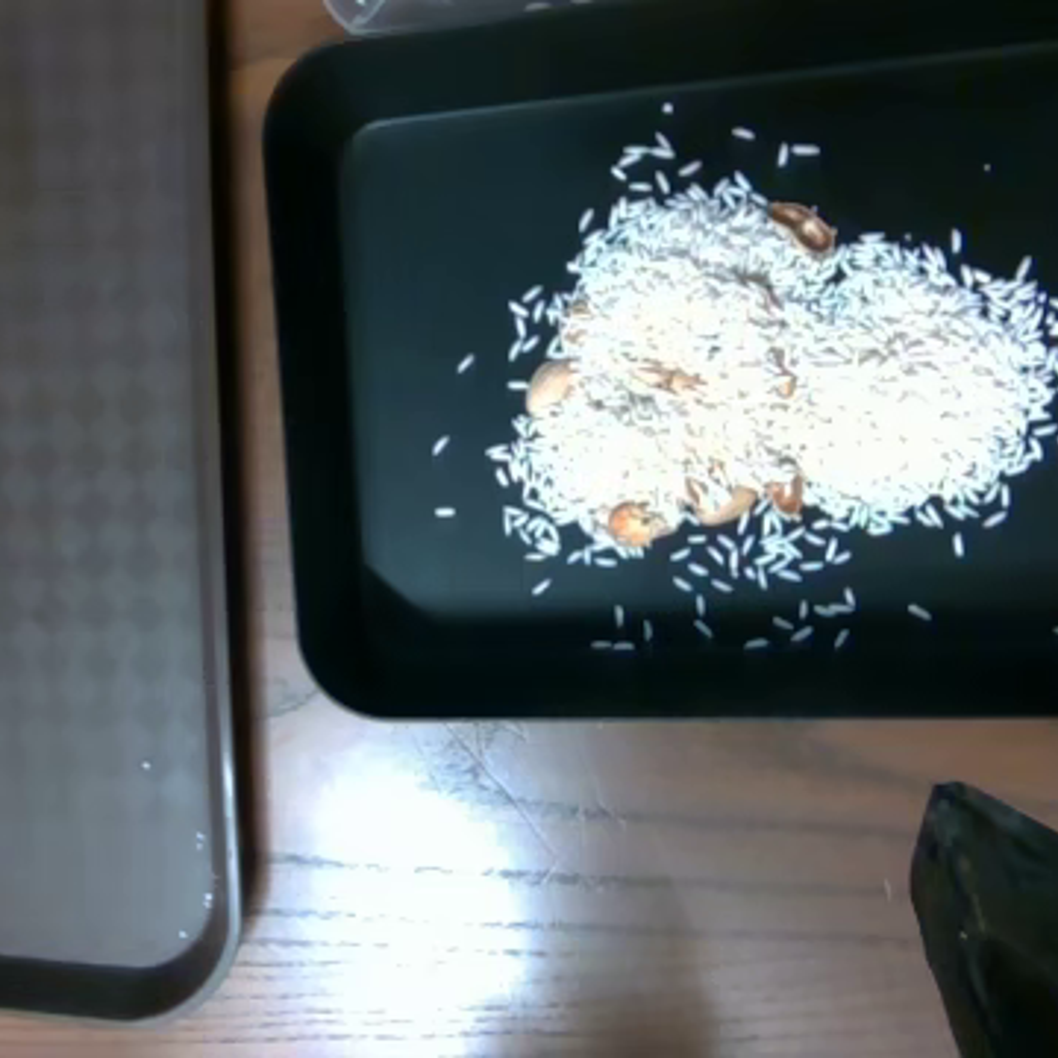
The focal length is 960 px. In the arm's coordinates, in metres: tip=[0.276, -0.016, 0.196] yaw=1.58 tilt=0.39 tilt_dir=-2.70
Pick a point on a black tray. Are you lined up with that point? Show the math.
Black tray: at (448, 133)
Spot straight below the gripper: (543, 586)
Offset right in the picture ~ -0.030 m
Offset up in the picture ~ 0.137 m
Picture right, in the arm's axes = (cos(yaw), sin(yaw)) = (cos(1.58), sin(1.58)) = (-0.009, 1.000)
Picture up, in the arm's axes = (-sin(yaw), cos(yaw)) = (-1.000, -0.009)
Move = offset right * picture right + offset up * picture up = -0.030 * (-0.009, 1.000) + 0.137 * (-1.000, -0.009) = (-0.137, -0.031) m
Target = tip + move = (0.276, -0.016) + (-0.137, -0.031) = (0.139, -0.047) m
Distance to move = sqrt((-0.137)**2 + (-0.031)**2) = 0.140 m
Lined up (within 0.02 m)? 0.140 >= 0.02, so no
